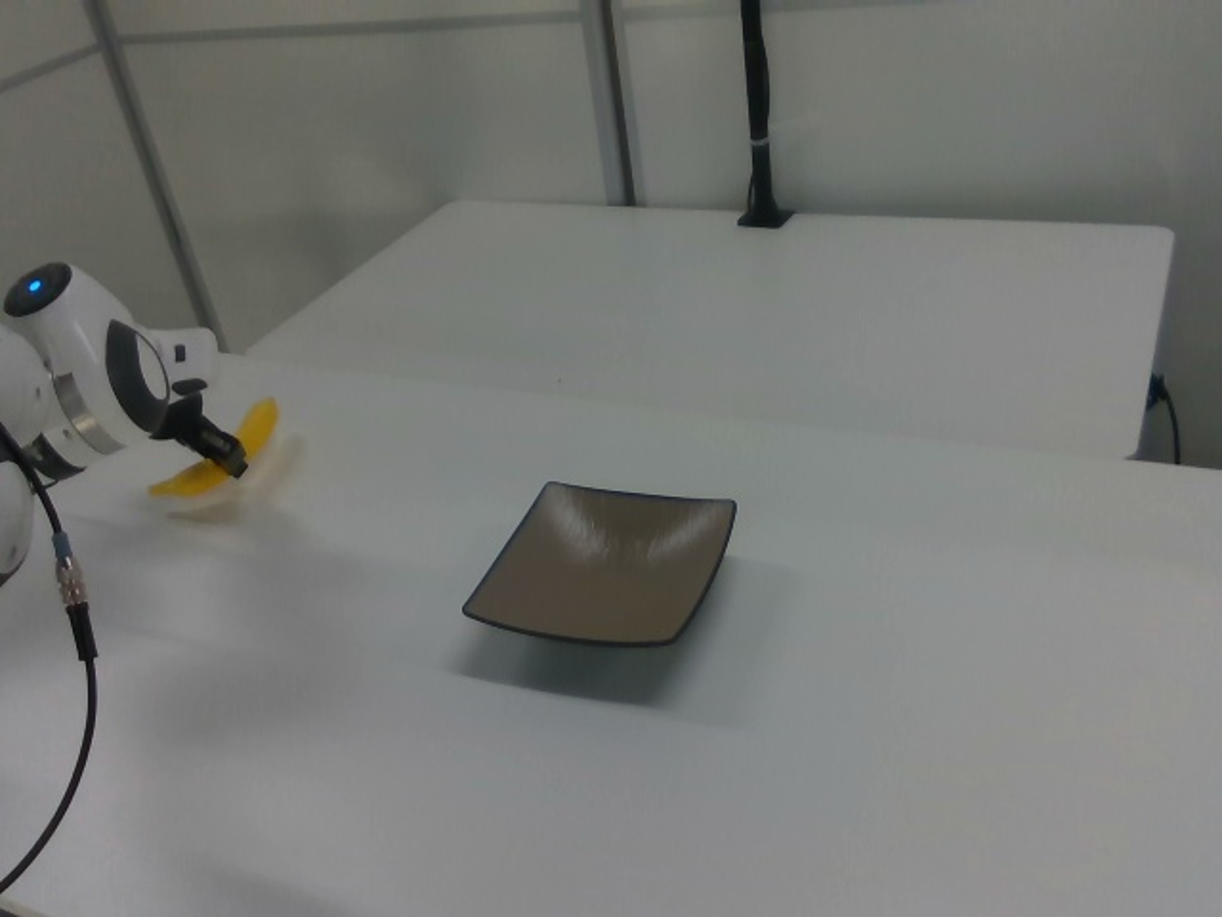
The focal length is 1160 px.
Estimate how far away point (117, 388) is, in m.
1.04
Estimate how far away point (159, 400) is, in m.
1.08
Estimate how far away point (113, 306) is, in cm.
110.3
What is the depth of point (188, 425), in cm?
123.5
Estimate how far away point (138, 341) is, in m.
1.08
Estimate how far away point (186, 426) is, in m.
1.24
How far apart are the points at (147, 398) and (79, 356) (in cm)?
6.8
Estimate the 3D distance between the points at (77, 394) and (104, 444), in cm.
5.2
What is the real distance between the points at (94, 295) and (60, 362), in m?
0.08
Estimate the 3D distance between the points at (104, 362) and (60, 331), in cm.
4.8
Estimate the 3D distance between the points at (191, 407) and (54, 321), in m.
0.21
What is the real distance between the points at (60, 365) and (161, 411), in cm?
9.5
